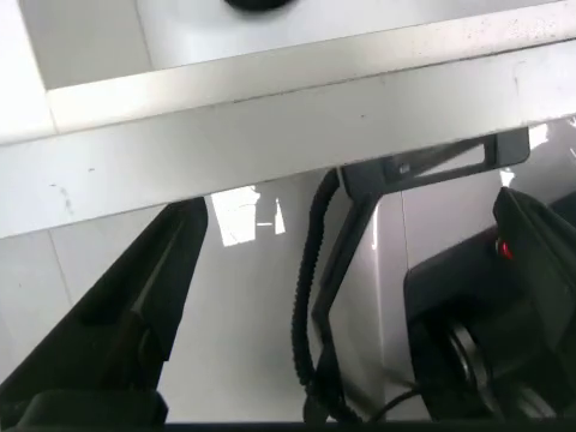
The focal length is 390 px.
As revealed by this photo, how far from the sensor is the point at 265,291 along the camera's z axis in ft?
2.021

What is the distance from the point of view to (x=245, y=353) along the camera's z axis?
0.634m

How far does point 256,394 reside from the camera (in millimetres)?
643

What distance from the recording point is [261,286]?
0.618 meters

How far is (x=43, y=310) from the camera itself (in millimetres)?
668

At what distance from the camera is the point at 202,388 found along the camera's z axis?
2.108ft
